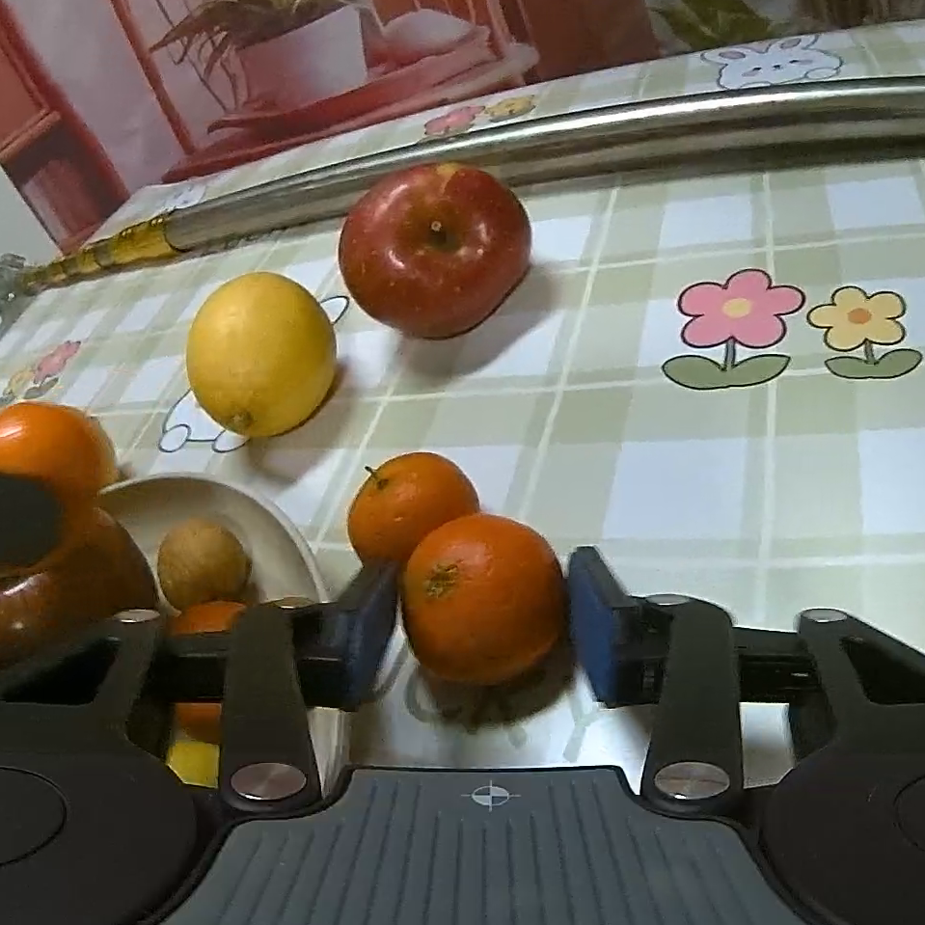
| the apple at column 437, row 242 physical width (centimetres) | 6 |
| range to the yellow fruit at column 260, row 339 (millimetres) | 231 |
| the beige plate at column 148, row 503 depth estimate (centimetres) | 23 |
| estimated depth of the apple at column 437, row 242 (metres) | 0.24 |
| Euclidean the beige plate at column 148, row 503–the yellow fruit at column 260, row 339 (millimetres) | 69 |
